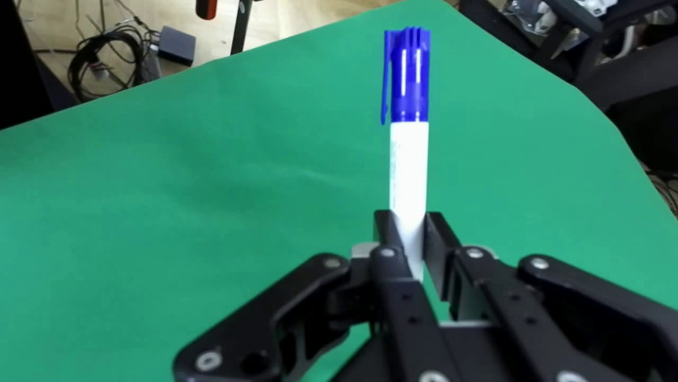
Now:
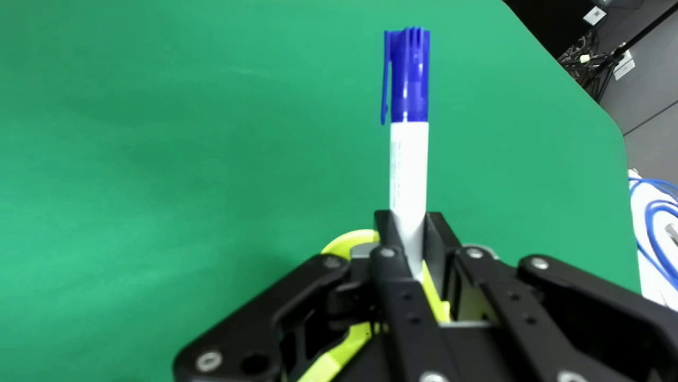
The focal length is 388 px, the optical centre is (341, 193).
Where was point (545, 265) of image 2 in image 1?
on the gripper
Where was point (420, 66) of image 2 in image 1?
moved
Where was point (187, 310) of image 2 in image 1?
out of view
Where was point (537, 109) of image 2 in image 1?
[619, 254]
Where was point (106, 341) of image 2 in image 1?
out of view
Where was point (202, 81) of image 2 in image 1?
[272, 179]
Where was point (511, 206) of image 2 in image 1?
hidden
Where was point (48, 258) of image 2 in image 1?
[104, 321]
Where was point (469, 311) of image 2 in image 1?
on the gripper
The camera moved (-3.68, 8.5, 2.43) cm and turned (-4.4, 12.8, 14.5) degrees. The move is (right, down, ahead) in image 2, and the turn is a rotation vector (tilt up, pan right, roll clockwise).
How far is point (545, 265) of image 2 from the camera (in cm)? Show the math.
In image 1: it moves with the camera, so can't triangulate
Depth ≈ 11.9 cm
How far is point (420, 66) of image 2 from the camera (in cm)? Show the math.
In image 1: it moved, so can't triangulate
Depth ≈ 16.0 cm
